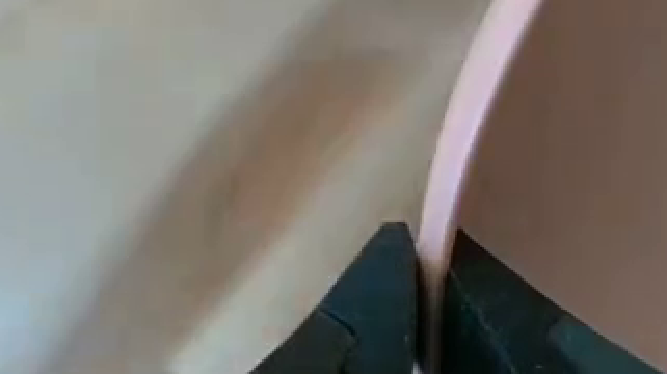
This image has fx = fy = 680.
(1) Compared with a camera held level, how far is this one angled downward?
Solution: 76 deg.
